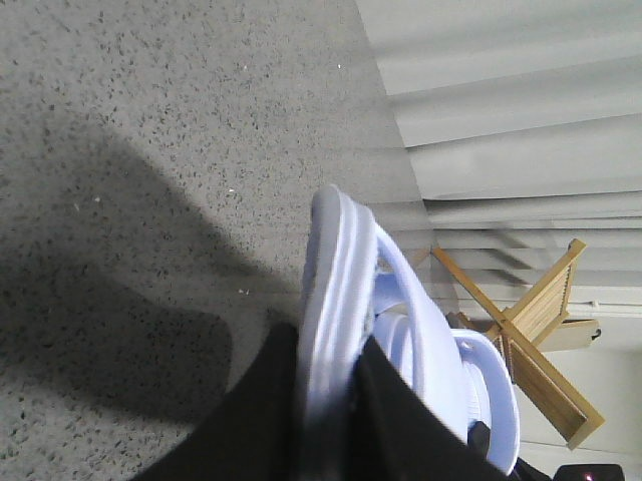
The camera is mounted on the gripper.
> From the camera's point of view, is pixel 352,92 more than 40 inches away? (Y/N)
N
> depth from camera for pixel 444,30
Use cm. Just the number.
57.6
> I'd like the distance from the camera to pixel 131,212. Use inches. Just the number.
8.6
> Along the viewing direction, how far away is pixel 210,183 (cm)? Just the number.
27.4
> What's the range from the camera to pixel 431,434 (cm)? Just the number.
7.3
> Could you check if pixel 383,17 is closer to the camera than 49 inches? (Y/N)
Y
